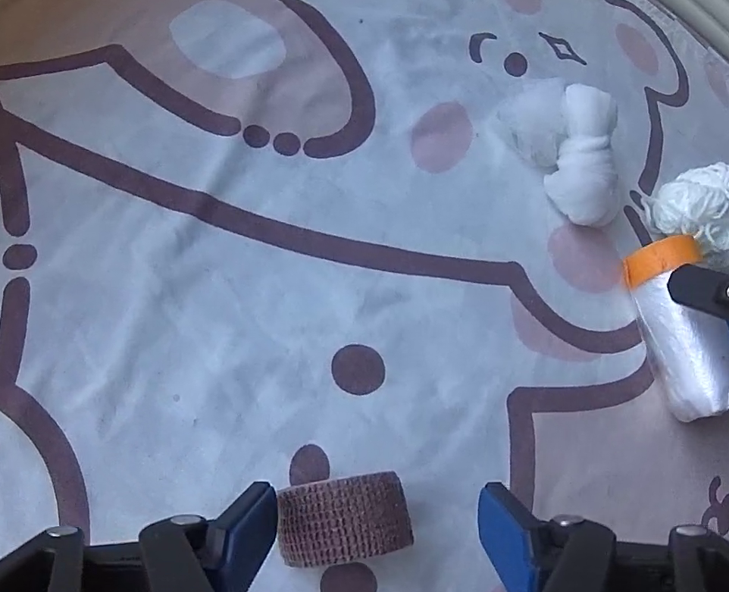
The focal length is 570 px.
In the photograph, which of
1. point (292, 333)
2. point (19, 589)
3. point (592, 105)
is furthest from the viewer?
point (592, 105)

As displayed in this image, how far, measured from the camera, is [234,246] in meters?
0.220

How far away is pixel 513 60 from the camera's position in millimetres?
321

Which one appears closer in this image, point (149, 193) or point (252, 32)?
point (149, 193)

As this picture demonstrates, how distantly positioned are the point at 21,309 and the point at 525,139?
245mm

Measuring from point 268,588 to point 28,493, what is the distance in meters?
0.093

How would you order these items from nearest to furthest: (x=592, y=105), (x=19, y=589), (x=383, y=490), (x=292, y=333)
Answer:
(x=19, y=589) → (x=383, y=490) → (x=292, y=333) → (x=592, y=105)

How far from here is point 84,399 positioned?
18.2 centimetres

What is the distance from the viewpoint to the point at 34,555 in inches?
3.00

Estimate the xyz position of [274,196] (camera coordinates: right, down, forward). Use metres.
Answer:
(-0.037, -0.042, 0.234)

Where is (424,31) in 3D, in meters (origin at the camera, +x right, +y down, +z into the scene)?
(0.034, -0.155, 0.303)

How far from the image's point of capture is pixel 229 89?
9.75 inches

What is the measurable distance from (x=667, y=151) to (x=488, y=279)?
0.668 feet

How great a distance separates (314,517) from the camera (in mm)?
160

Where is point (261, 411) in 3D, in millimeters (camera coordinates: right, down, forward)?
(-38, 41, 200)

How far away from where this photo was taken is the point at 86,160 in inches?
8.49

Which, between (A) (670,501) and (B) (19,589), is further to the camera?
(A) (670,501)

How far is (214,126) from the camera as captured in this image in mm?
238

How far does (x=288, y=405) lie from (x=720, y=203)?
254 millimetres

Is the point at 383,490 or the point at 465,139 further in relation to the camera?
the point at 465,139

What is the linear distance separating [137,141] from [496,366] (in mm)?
183

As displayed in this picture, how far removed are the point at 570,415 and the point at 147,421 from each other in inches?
7.01

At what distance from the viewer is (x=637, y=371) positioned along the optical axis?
0.262 metres
